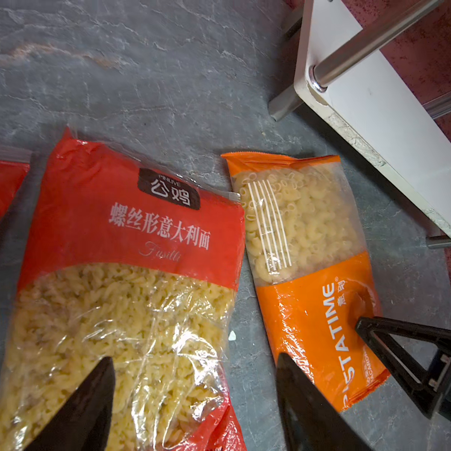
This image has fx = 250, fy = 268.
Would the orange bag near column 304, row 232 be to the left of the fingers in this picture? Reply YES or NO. NO
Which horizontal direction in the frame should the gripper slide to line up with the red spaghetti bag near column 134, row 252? Left
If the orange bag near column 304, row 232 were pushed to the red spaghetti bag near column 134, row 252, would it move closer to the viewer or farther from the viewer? Closer
